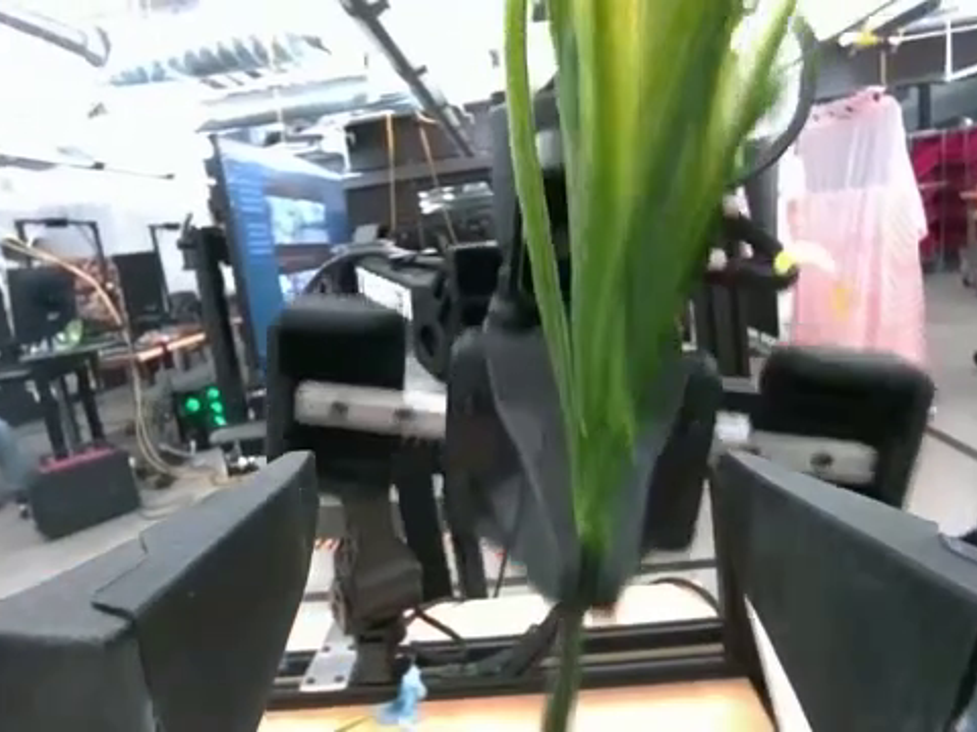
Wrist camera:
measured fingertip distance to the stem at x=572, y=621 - 1.2 inches
